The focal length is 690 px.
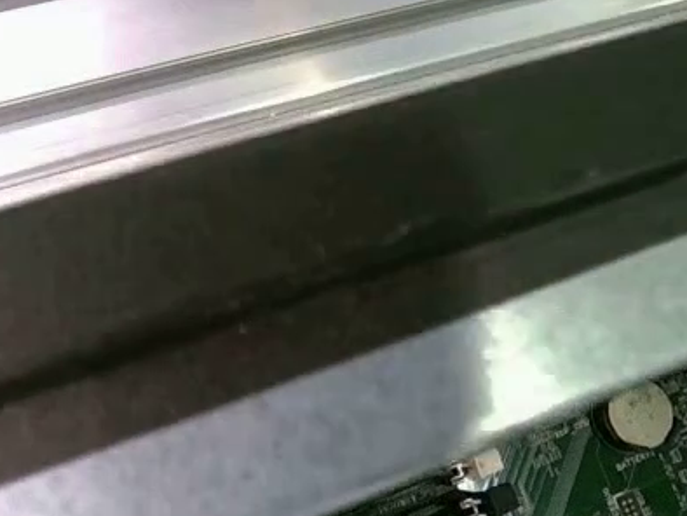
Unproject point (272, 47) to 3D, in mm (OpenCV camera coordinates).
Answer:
(-23, -67, 223)

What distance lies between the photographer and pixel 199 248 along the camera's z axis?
32 millimetres

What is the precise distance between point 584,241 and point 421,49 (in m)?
0.21

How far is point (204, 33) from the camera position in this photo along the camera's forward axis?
21.8 cm

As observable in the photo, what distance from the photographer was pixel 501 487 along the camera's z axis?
0.563ft

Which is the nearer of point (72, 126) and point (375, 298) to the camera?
point (375, 298)

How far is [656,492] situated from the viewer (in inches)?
7.89

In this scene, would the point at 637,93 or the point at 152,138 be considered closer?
the point at 637,93

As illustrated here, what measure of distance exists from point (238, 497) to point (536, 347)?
0.02 metres

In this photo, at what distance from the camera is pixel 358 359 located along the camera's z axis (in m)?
0.03

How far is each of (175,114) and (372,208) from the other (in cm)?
18.7

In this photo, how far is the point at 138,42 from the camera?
8.36 inches

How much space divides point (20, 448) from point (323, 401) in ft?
0.05

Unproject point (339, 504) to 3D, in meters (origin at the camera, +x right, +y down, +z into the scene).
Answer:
(0.000, 0.012, 0.032)

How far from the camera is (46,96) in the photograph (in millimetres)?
201

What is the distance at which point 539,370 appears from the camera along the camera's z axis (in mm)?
36

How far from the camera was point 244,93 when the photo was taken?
21.6 cm

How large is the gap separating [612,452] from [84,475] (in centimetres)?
19.7

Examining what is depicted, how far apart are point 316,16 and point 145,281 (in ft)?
0.70

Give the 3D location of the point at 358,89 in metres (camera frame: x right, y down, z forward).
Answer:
(0.004, -0.053, 0.225)
